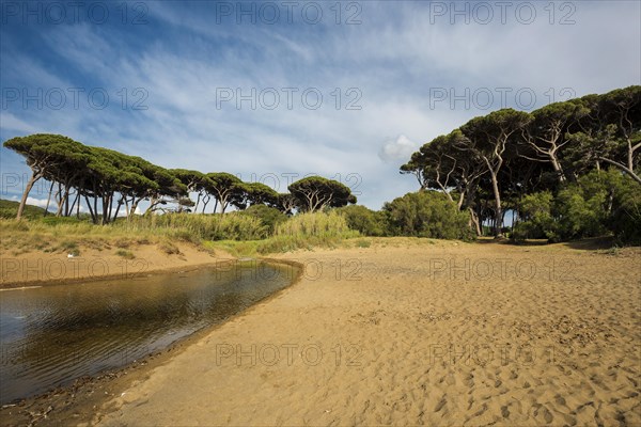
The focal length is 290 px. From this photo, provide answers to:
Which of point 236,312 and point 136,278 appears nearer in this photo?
point 236,312

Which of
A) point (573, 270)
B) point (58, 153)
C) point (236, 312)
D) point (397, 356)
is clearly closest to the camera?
point (397, 356)

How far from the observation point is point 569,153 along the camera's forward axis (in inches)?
861

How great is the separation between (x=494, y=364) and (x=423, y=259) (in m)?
11.7

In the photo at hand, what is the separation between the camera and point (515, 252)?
16.7 m

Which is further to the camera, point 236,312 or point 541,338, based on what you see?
point 236,312

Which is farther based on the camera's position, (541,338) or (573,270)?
(573,270)

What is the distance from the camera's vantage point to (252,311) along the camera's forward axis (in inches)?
272

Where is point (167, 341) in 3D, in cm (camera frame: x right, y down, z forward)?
(-277, 231, 529)

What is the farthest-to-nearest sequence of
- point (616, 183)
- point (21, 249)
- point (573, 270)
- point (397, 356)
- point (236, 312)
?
point (616, 183), point (21, 249), point (573, 270), point (236, 312), point (397, 356)

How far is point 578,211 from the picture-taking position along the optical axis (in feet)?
54.3

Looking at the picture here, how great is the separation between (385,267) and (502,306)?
7.17 m

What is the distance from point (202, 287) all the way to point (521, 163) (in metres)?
31.9

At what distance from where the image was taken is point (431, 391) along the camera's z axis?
10.8ft

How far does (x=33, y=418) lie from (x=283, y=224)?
80.8ft

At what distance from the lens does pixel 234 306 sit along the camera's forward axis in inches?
305

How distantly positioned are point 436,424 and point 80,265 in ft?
45.5

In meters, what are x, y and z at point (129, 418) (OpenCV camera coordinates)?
(-1.96, 2.11, 3.01)

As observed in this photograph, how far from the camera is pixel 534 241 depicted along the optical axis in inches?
790

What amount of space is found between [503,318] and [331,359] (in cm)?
333

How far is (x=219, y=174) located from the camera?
4000cm

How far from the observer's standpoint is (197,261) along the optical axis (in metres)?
17.2

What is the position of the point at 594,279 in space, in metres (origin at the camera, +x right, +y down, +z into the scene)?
(7.32, 1.76, 7.82)
